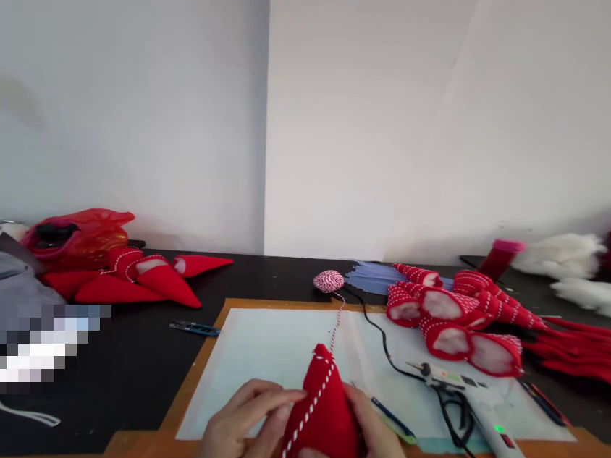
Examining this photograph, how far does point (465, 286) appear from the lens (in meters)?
0.594

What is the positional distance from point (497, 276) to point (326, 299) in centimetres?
61.4

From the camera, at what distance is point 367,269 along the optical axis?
28.29 inches

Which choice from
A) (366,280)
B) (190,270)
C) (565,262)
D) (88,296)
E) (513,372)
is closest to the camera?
(513,372)

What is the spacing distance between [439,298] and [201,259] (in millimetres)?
581

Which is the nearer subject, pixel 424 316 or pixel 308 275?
pixel 424 316

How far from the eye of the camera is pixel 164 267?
1.859 feet

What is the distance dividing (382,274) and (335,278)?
19.4 centimetres

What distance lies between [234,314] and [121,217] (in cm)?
54.7

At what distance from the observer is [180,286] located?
530mm

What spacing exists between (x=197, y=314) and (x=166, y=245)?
1.537ft

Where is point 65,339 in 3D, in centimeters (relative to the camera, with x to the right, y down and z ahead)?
(-41.8, 25.6, 39.6)

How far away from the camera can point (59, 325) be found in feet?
1.299

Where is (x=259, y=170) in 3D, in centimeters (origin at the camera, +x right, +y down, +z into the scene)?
(-12.7, -21.5, 63.8)

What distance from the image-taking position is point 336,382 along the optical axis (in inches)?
8.75

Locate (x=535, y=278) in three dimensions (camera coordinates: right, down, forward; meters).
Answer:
(0.849, 0.244, 0.808)

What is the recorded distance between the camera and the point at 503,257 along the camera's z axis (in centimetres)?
69.2

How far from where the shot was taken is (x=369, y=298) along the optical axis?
0.578 m

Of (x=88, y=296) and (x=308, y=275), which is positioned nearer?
(x=88, y=296)

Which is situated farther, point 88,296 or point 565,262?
point 565,262

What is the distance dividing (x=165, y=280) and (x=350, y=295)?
45.8 cm

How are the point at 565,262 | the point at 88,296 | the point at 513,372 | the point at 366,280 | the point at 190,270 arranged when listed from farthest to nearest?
1. the point at 565,262
2. the point at 366,280
3. the point at 190,270
4. the point at 88,296
5. the point at 513,372

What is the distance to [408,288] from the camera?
22.55 inches
